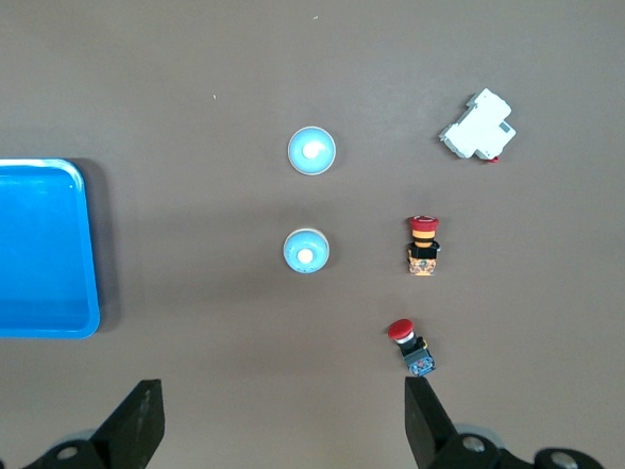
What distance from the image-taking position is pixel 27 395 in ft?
2.19

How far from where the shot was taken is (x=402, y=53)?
527 millimetres

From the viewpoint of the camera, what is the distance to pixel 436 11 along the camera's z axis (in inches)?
20.26

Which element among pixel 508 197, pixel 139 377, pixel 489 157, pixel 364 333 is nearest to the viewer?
pixel 489 157

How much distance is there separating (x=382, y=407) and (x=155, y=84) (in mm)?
571

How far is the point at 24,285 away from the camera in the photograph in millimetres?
624

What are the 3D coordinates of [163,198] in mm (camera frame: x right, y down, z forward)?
(-213, -52, 585)

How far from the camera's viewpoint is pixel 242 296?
0.61m

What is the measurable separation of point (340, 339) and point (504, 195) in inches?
12.05

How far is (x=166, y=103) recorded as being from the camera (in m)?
0.56

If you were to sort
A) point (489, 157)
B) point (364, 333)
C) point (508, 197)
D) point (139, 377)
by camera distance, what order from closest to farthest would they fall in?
point (489, 157) < point (508, 197) < point (364, 333) < point (139, 377)

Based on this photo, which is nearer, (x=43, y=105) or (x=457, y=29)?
(x=457, y=29)

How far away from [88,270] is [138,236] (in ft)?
0.27

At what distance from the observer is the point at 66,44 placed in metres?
0.55

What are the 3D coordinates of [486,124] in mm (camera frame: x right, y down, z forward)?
(215, -135, 507)

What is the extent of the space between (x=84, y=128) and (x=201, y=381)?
1.350 feet

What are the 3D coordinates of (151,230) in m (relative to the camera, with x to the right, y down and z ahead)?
(-0.234, -0.006, 0.596)

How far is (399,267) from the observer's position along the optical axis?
0.58 meters

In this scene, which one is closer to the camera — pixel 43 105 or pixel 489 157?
pixel 489 157

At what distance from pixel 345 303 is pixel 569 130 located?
0.38 meters

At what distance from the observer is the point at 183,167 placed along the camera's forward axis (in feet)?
1.89

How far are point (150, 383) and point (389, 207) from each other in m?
0.46

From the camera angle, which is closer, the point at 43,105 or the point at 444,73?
the point at 444,73
